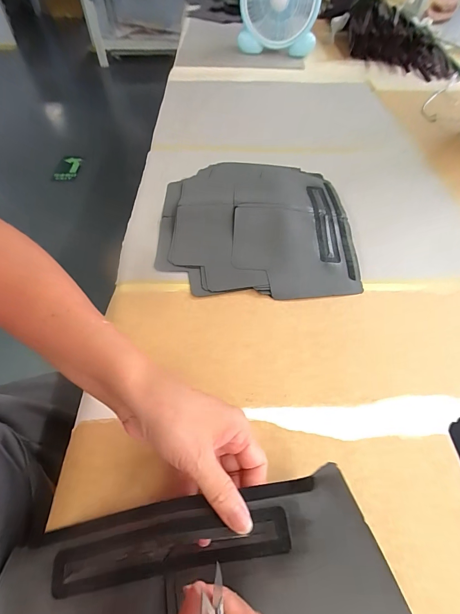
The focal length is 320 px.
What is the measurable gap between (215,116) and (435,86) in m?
0.585

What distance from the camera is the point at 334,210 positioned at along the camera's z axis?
19.05 inches

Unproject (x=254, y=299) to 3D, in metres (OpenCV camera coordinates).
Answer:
(0.031, -0.010, 0.403)

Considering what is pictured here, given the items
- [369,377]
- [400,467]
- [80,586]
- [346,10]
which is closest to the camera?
[80,586]

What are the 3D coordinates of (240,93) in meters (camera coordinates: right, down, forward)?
(0.030, -0.586, 0.880)

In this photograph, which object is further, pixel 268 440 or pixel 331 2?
pixel 331 2

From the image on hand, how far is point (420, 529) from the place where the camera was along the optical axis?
0.260 metres

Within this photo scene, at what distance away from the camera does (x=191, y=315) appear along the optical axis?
38.9cm

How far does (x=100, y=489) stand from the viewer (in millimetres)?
271

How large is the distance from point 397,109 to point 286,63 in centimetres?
32.8

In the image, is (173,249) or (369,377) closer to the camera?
(369,377)

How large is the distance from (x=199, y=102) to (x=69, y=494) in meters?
1.004

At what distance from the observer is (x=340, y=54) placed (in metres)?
0.836

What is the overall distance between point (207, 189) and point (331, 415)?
0.382 metres

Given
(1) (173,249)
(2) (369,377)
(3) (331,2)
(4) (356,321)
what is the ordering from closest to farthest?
(2) (369,377)
(4) (356,321)
(1) (173,249)
(3) (331,2)

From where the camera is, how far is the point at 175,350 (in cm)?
36.2

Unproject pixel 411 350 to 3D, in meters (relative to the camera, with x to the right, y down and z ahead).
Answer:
(0.205, 0.049, 0.362)

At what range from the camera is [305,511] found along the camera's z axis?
0.233m

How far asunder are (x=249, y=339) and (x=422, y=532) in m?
0.225

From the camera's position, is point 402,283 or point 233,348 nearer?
point 233,348

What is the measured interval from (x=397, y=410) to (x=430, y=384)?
5.3cm

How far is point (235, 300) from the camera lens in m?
0.400

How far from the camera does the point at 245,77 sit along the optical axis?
828 millimetres
